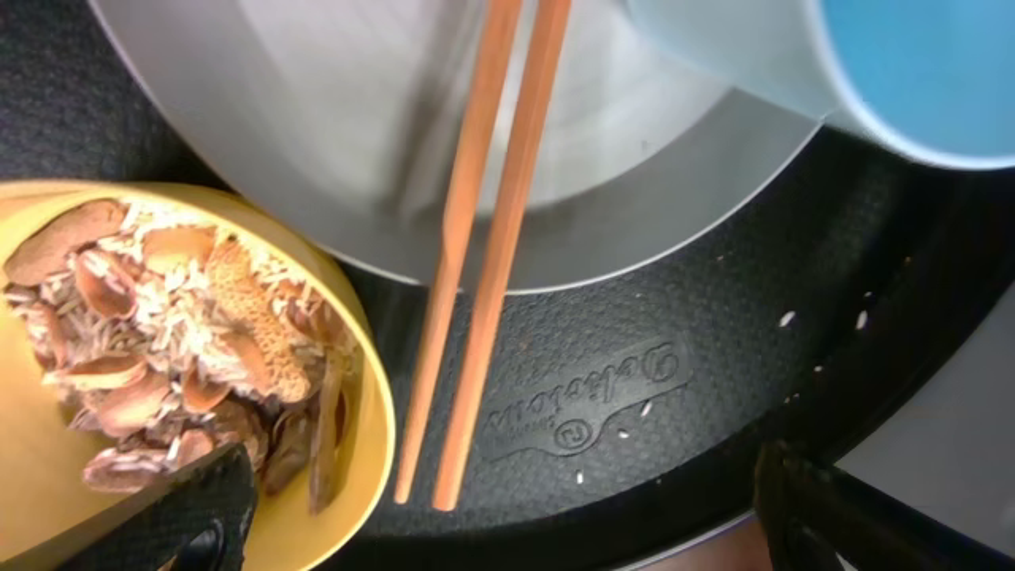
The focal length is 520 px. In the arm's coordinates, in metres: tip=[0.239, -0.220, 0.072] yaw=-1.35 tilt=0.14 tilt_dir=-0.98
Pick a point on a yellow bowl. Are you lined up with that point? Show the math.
Yellow bowl: pixel (48, 500)
Going straight down, the gripper lands at: (481, 339)
Error right in the image ≈ -0.120 m
Error up in the image ≈ -0.043 m
Image right, in the arm's axes = (cos(yaw), sin(yaw)) = (cos(-1.35), sin(-1.35)) = (0.219, -0.976)
Image up, in the arm's axes = (-sin(yaw), cos(yaw)) = (0.976, 0.219)
Move = error right × image right + error up × image up = -0.120 × (0.219, -0.976) + (-0.043) × (0.976, 0.219) = (-0.068, 0.108) m
Goal = tip + move = (0.239, -0.220) + (-0.068, 0.108) = (0.171, -0.112) m
Length of the move = √((-0.068)² + 0.108²) = 0.128 m
Lined up (within 0.02 m)? 0.128 ≥ 0.02, so no
